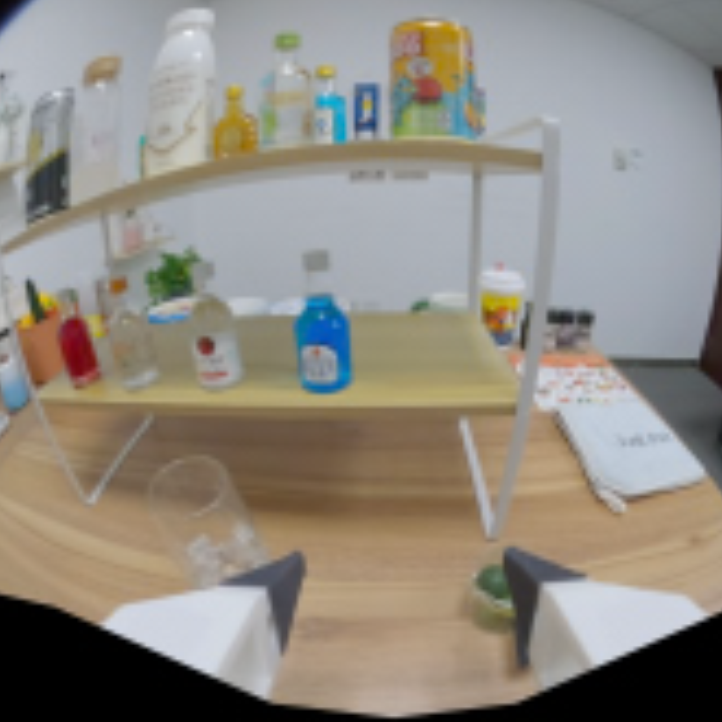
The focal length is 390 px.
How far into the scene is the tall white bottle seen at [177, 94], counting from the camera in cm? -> 18.7cm
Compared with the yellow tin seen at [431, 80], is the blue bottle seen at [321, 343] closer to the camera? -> no
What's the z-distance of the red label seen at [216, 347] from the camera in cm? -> 27.4cm
